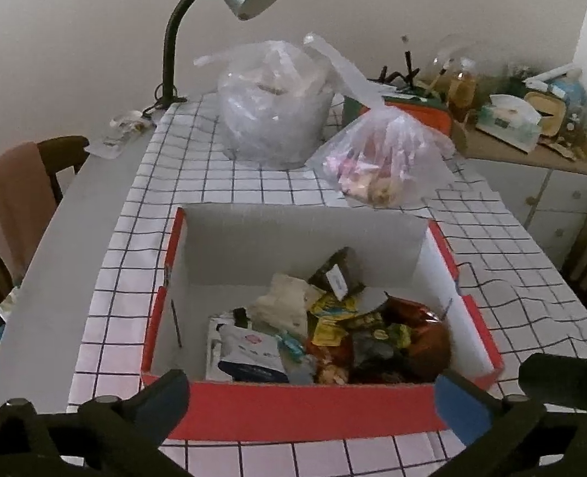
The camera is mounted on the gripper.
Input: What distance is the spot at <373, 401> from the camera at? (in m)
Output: 0.278 m
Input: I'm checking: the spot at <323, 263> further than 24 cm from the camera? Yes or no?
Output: yes
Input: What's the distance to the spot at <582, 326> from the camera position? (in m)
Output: 0.470 m
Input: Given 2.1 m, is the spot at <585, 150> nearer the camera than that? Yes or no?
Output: yes
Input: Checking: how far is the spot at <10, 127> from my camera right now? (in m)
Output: 0.917 m
